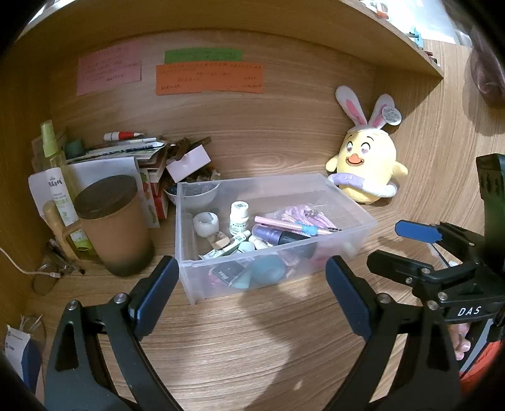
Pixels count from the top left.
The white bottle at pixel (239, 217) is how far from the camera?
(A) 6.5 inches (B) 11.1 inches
B
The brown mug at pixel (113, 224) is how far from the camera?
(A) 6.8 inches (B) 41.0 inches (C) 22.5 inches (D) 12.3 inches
A
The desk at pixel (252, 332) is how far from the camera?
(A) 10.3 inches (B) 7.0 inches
B
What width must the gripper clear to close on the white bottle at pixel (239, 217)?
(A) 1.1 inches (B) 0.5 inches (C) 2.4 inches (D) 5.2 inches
A
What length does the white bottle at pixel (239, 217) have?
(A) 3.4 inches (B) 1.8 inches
B
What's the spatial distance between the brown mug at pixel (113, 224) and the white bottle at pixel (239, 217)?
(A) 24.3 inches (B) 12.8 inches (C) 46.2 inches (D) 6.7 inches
D
